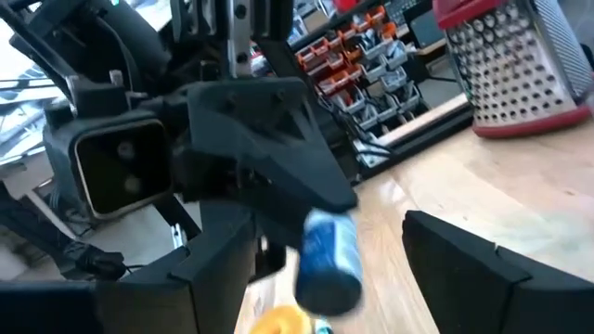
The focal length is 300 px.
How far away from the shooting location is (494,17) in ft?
1.23

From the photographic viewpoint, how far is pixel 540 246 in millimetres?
276

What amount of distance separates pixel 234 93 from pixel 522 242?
31.2 centimetres

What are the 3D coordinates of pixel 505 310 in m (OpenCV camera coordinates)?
(0.042, 0.029, 0.060)

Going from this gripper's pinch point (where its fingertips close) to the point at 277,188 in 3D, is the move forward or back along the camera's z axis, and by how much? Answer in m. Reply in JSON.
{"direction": "forward", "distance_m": 0.047}

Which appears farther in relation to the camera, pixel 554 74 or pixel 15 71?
pixel 15 71

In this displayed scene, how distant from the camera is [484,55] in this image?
40.7 cm

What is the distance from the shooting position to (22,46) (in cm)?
16.7

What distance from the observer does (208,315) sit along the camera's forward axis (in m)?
0.07

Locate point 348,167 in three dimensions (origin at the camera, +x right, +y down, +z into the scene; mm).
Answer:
(96, -3, 578)

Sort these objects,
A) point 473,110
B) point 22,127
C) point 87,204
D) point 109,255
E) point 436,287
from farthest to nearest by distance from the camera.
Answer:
point 22,127 > point 109,255 > point 473,110 > point 87,204 > point 436,287

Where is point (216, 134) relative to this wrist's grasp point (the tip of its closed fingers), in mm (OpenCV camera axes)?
(-46, -34, 21)

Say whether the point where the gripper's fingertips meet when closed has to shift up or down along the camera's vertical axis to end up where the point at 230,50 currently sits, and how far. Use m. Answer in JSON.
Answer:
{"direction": "up", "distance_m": 0.075}

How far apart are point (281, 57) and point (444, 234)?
0.46 m

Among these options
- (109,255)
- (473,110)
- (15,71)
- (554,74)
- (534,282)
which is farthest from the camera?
(15,71)

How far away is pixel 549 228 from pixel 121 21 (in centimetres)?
39.4

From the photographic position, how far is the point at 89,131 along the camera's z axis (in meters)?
0.13

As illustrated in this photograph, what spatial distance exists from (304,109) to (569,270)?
266 millimetres

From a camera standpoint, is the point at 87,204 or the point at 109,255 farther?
the point at 109,255

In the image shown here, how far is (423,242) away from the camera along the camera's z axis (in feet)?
0.30

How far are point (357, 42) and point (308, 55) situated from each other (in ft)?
1.09

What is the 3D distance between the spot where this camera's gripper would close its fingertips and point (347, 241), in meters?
0.01

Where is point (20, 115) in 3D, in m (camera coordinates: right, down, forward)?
(-3.535, -0.680, 3.781)

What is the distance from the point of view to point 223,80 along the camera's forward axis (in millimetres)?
149

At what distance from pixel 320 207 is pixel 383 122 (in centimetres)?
209.6

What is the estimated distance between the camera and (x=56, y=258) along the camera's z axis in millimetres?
610
